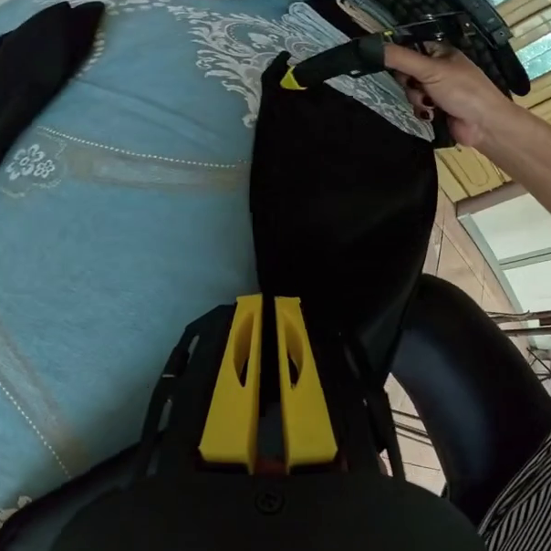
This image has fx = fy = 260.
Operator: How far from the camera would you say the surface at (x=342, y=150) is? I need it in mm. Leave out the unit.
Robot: 235
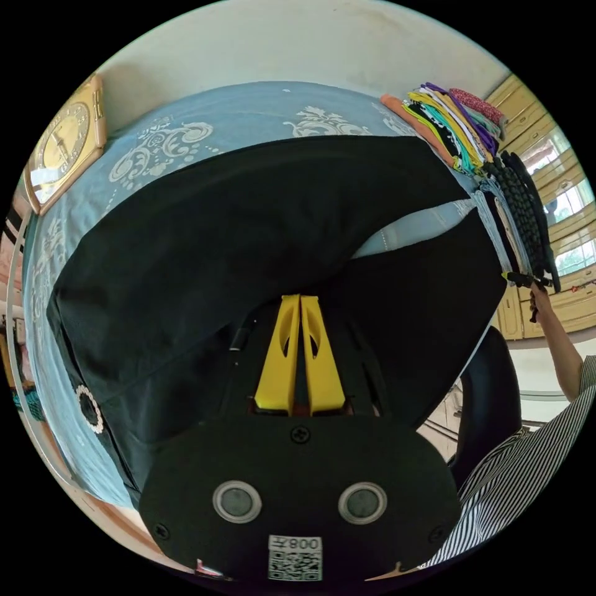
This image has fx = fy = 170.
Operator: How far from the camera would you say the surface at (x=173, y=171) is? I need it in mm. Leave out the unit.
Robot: 165
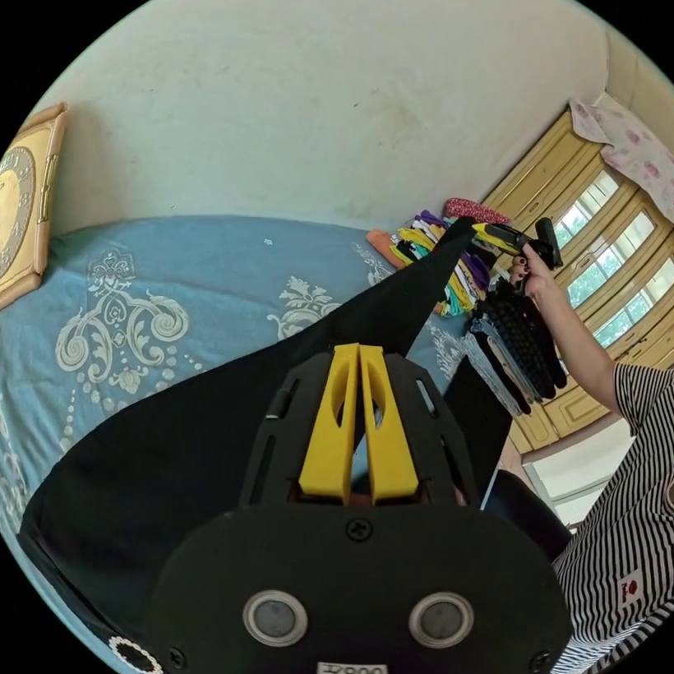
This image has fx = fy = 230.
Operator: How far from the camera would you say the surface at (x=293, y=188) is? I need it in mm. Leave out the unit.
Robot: 550
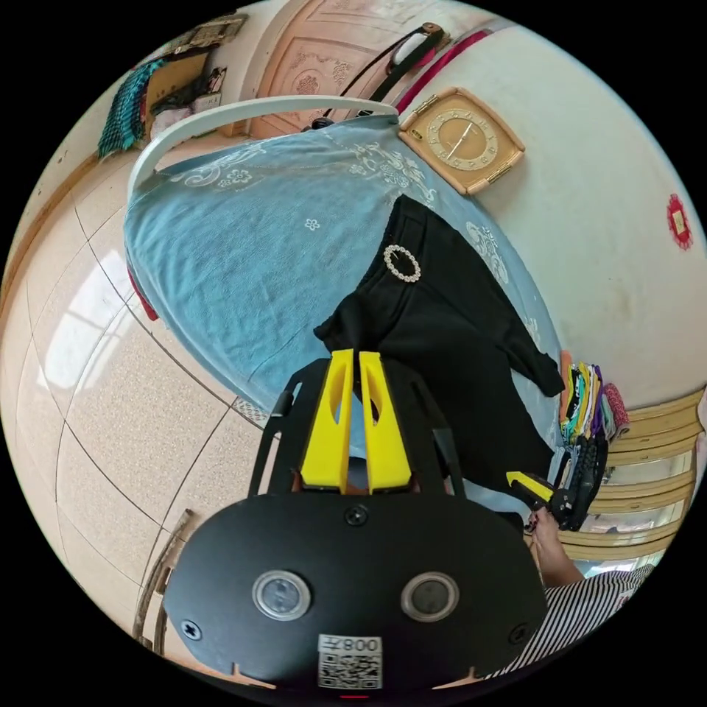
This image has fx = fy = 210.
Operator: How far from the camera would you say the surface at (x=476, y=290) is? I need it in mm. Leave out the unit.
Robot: 365
